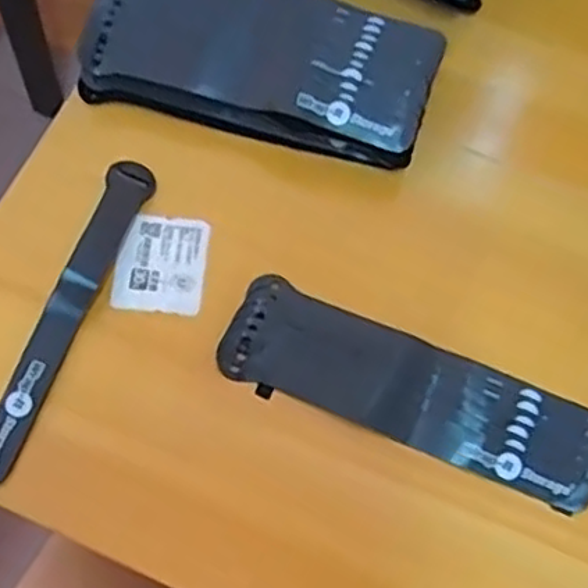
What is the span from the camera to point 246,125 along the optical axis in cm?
49.4

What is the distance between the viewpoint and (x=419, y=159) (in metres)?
0.53

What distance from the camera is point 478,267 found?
49.1 cm

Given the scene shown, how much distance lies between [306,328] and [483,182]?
0.534ft

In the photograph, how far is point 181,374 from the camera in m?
0.44

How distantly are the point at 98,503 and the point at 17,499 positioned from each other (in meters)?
0.04

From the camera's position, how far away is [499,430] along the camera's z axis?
17.24 inches

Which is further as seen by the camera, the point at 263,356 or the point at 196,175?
the point at 196,175

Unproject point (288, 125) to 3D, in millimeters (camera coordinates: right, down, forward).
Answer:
(-3, -97, 488)

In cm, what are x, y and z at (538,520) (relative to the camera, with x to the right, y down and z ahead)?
(12.1, 11.2, 42.0)

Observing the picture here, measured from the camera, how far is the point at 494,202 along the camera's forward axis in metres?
0.53

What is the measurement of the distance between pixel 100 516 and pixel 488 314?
236 mm

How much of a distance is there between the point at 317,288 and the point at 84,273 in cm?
12.8

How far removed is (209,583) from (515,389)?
18.8 centimetres

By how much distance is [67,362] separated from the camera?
0.44 meters

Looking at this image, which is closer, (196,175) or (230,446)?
(230,446)

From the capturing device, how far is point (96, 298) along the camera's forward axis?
1.487 ft

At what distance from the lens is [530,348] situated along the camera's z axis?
0.46m

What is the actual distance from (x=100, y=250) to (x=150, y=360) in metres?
0.07

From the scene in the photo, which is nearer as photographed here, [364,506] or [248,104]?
[364,506]

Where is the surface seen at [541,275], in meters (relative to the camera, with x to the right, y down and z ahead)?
(0.143, -0.010, 0.497)
